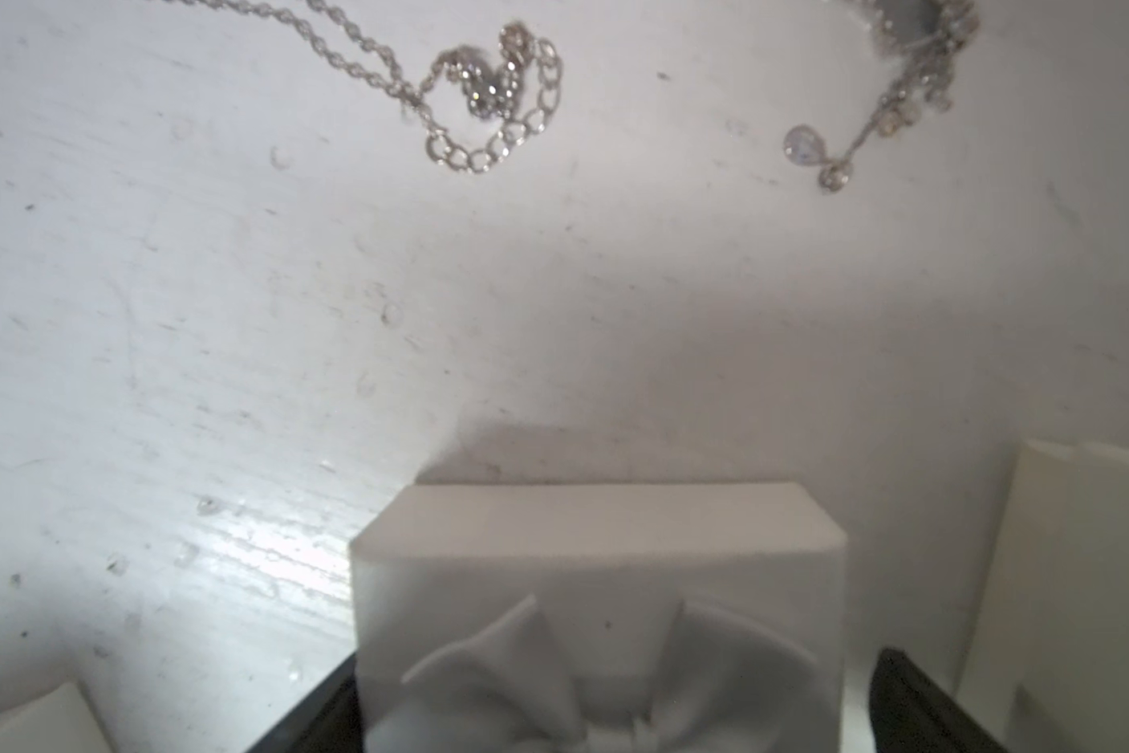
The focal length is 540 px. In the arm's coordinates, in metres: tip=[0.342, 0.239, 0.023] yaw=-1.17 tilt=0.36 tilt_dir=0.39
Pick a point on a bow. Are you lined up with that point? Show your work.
Bow: pixel (612, 729)
Spot straight below the gripper: (629, 678)
Gap right in the image ≈ -0.003 m
Gap up in the image ≈ 0.004 m
Image right, in the arm's axes = (cos(yaw), sin(yaw)) = (cos(-1.17), sin(-1.17)) = (0.390, -0.921)
Image up, in the arm's axes = (-sin(yaw), cos(yaw)) = (0.921, 0.390)
Move = gap right × image right + gap up × image up = -0.003 × (0.390, -0.921) + 0.004 × (0.921, 0.390) = (0.003, 0.004) m
Goal = tip + move = (0.342, 0.239) + (0.003, 0.004) = (0.345, 0.243) m
Length of the move = √(0.003² + 0.004²) = 0.005 m
Lined up (within 0.02 m)? 0.005 < 0.02, so yes
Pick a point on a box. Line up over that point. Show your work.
Box: pixel (601, 611)
Spot straight below the gripper: (629, 678)
Gap right in the image ≈ -0.004 m
Gap up in the image ≈ 0.019 m
Image right, in the arm's axes = (cos(yaw), sin(yaw)) = (cos(-1.17), sin(-1.17)) = (0.390, -0.921)
Image up, in the arm's axes = (-sin(yaw), cos(yaw)) = (0.921, 0.390)
Move = gap right × image right + gap up × image up = -0.004 × (0.390, -0.921) + 0.019 × (0.921, 0.390) = (0.016, 0.011) m
Goal = tip + move = (0.342, 0.239) + (0.016, 0.011) = (0.358, 0.250) m
Length of the move = √(0.016² + 0.011²) = 0.019 m
Lined up already (within 0.02 m)? 0.019 < 0.02, so yes
